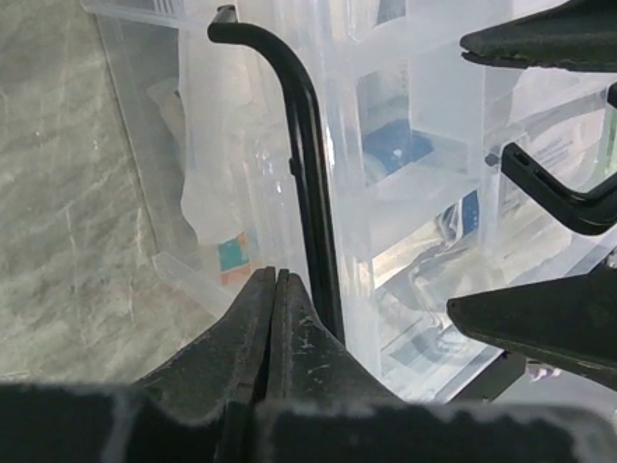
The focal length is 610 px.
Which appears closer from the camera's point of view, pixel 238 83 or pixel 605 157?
pixel 238 83

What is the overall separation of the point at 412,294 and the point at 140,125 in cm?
12.6

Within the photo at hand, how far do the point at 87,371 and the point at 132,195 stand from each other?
8.1 centimetres

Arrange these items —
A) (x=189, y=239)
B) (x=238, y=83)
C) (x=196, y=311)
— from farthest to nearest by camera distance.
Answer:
1. (x=196, y=311)
2. (x=189, y=239)
3. (x=238, y=83)

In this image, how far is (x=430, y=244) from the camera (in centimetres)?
20.8

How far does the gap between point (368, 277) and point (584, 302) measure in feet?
0.235

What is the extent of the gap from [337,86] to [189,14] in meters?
0.065

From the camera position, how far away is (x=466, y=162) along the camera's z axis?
0.182 metres

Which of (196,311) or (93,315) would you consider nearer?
(93,315)

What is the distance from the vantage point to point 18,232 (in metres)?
0.225

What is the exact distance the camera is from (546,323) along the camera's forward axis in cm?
17.9

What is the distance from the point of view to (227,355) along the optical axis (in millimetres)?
91

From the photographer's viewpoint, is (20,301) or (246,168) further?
(20,301)

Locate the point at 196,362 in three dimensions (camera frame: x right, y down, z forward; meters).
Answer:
(-0.016, 0.019, 0.088)

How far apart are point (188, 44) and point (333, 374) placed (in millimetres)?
131

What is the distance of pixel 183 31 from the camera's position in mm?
180

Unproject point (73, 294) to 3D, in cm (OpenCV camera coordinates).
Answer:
(-9.7, 2.6, 24.8)

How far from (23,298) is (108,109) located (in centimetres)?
8.1

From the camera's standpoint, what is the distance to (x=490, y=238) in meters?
0.224

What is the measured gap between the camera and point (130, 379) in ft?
0.925

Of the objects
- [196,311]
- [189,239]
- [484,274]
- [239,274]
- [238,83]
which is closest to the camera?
[238,83]

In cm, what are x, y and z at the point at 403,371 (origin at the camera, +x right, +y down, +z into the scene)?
(3.2, 4.6, 20.3)

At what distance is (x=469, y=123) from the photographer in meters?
0.173
